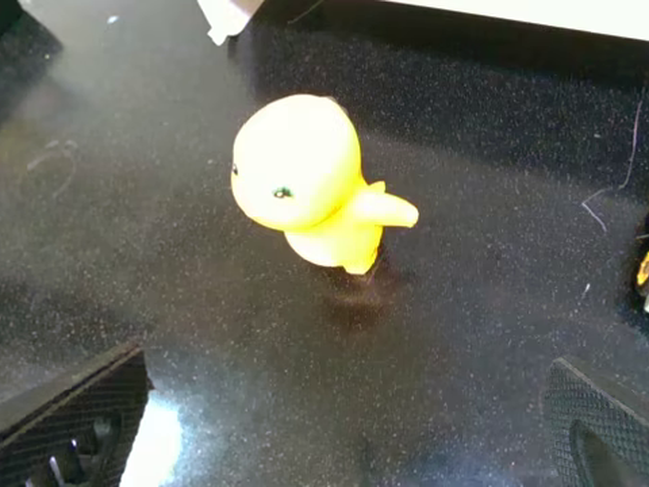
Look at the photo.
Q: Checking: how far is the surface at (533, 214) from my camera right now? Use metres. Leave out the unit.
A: 0.300
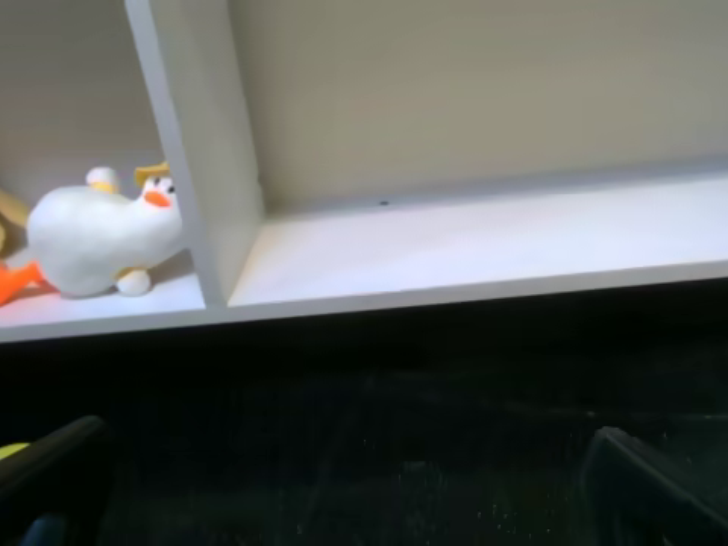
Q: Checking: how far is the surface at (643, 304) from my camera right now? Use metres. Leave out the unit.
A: 0.427
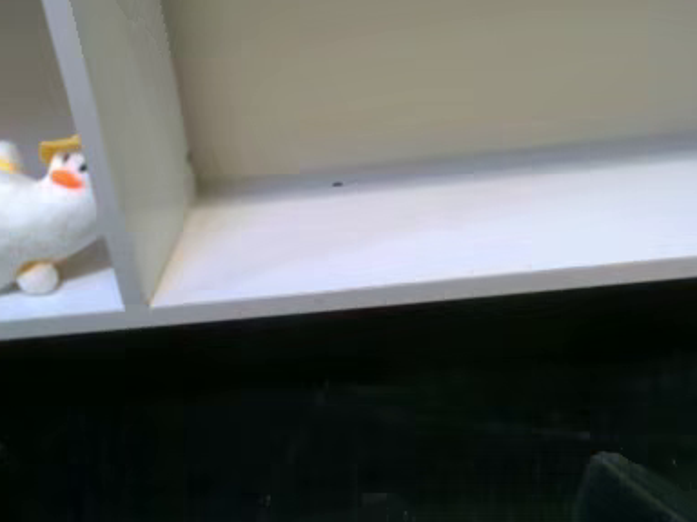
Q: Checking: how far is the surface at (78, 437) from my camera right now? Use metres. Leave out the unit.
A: 0.351
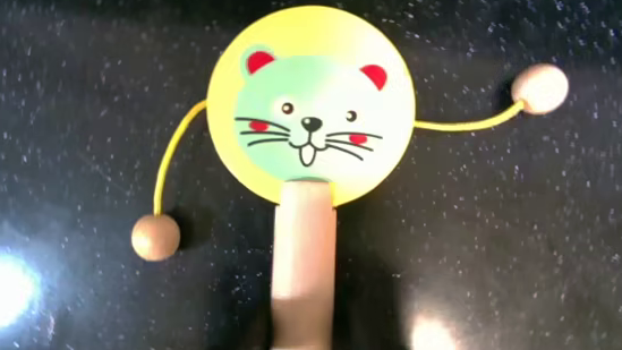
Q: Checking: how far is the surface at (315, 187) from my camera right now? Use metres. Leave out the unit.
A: 0.086
